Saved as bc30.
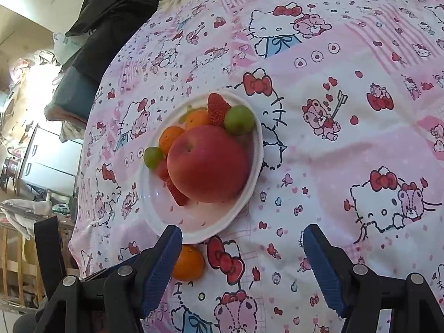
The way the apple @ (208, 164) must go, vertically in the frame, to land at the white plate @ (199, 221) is down.
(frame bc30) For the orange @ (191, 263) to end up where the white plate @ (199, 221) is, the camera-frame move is 0.4 centimeters to the right, 3.7 centimeters up and 3.9 centimeters forward.
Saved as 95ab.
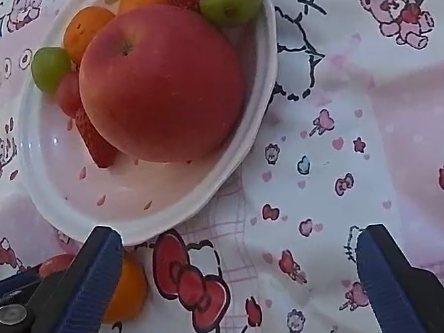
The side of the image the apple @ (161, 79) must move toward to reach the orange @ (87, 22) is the left.
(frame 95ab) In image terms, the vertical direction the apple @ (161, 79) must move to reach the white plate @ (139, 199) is down.
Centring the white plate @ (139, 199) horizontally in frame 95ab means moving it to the right.
